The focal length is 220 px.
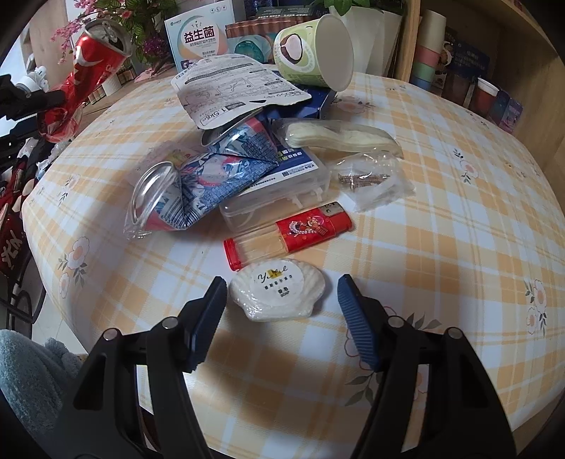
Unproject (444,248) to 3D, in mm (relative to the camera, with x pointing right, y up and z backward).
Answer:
(124, -17, -133)

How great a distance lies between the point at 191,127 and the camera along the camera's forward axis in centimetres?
24.3

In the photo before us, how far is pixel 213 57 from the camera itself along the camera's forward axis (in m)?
0.211

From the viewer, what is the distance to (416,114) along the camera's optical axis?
0.829 ft

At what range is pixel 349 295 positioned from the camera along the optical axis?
9.6 cm

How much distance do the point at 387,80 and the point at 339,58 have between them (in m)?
0.276

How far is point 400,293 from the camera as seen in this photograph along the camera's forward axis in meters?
0.118

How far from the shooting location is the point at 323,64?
0.152 meters

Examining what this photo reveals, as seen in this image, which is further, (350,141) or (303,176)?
(350,141)

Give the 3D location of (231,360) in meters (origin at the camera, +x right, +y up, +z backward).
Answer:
(-0.029, -0.075, -0.103)

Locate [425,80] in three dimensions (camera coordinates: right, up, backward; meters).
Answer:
(0.333, 0.340, -0.338)

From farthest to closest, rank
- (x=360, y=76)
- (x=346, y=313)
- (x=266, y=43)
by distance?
(x=266, y=43), (x=360, y=76), (x=346, y=313)

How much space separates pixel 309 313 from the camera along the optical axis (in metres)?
0.107

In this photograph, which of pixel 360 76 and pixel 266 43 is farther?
pixel 266 43

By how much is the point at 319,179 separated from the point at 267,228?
0.157 feet

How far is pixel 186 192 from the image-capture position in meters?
0.127

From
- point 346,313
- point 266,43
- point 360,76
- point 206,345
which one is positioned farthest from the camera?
point 266,43

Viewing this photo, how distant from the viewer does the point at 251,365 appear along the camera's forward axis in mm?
101

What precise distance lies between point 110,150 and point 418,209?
407 millimetres

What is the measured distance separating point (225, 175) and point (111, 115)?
20.03 inches

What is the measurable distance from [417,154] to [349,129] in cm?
9.3

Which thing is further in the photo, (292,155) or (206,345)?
(292,155)

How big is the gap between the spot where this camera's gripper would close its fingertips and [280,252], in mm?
22

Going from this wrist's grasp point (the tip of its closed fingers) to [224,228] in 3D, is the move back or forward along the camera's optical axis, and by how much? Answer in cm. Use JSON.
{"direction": "forward", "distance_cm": 2.3}

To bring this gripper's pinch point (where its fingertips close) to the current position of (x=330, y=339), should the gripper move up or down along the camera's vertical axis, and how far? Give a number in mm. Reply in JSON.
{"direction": "down", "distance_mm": 27}

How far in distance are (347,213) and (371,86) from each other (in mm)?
308

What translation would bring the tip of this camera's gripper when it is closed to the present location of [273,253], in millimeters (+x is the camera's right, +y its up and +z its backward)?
(-7, 19, -9)
